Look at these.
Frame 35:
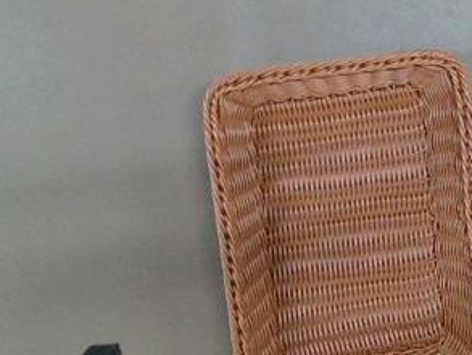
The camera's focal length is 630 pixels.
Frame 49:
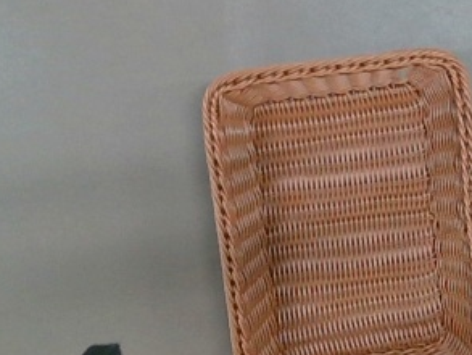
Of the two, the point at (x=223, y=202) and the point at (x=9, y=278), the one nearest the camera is the point at (x=223, y=202).
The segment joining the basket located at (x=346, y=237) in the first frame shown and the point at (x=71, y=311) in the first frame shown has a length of 29 cm.
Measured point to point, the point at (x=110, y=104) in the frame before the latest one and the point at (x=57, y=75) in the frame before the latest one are 6 cm apart.
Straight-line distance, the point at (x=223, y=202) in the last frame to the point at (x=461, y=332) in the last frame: 28 cm.
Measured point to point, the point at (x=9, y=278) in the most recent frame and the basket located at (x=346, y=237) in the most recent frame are 35 cm apart.
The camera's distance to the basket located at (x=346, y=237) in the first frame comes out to 63 cm.
